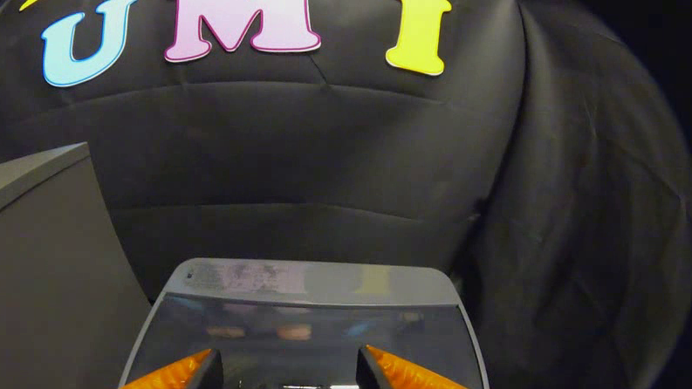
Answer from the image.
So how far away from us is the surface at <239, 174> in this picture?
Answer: ~25.2 inches
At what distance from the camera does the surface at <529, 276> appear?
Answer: ~24.3 inches
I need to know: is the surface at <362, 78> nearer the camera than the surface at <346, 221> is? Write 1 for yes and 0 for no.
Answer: 1
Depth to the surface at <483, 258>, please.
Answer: ~31.6 inches
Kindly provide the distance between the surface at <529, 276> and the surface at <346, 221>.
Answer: ~21.0 inches
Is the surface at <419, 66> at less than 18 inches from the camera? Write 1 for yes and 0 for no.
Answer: 0
